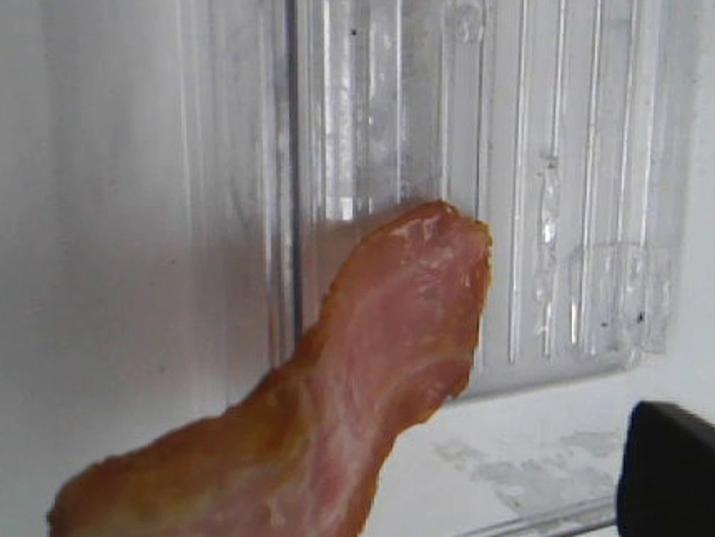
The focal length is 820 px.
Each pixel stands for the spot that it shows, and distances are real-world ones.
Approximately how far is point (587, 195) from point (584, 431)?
66mm

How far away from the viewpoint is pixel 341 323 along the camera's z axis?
5.99 inches

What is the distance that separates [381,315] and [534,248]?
0.172 feet

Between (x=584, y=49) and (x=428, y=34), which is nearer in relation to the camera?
(x=428, y=34)

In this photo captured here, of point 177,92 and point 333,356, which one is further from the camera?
point 177,92

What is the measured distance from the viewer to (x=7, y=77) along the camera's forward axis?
0.481 ft

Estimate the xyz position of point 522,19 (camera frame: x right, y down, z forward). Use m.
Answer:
(0.039, -0.059, 0.196)

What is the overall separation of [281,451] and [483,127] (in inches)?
4.19

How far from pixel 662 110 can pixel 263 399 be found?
0.503 ft

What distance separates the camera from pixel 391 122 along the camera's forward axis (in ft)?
0.61

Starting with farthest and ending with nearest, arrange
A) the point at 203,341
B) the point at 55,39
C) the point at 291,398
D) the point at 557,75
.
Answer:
the point at 557,75, the point at 203,341, the point at 55,39, the point at 291,398

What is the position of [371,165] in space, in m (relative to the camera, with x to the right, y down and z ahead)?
(0.003, -0.023, 0.186)

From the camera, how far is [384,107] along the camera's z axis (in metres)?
0.18

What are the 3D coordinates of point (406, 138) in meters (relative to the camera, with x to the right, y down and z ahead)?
(0.011, -0.030, 0.189)

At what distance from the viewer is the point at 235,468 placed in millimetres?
113

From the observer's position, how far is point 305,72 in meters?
0.17

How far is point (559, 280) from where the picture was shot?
8.57 inches

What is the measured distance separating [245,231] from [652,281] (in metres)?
0.12

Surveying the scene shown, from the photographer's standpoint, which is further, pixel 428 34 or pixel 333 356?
pixel 428 34

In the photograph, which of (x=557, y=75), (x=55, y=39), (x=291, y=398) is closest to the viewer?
(x=291, y=398)

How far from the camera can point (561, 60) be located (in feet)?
0.67

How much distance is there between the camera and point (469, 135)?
0.644ft
